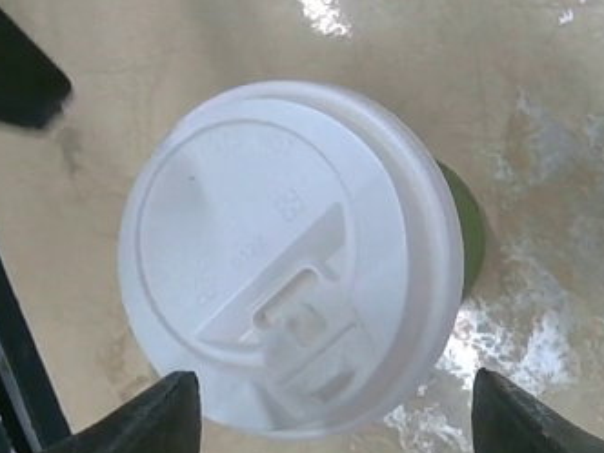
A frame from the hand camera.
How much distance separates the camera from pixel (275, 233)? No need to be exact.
~17 centimeters.

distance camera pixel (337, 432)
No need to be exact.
~16 centimeters.

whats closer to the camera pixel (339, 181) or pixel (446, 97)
Pixel (339, 181).

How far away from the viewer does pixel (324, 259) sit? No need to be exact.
~16 centimeters.

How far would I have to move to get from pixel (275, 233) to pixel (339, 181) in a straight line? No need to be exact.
~2 centimeters.

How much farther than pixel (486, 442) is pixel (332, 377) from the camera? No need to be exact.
~3 centimeters.

